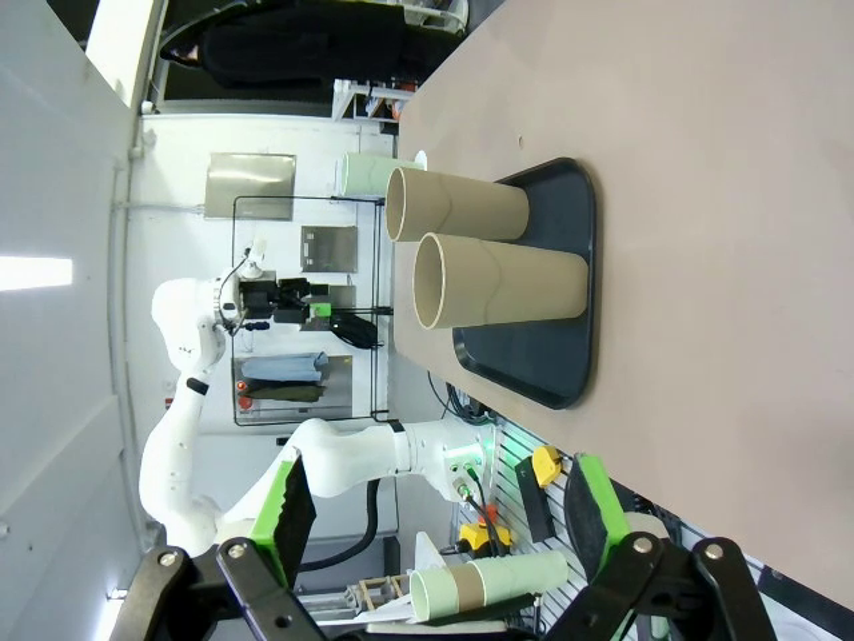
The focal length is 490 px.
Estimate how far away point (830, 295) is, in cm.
22.1
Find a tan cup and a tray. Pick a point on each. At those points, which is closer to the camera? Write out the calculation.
Tan cup: pixel (470, 281), depth ≈ 39.7 cm
Tray: pixel (541, 359), depth ≈ 54.3 cm
Compare the depths: 39.7 < 54.3
Answer: tan cup
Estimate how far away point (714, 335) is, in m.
0.315
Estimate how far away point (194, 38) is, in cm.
187.0
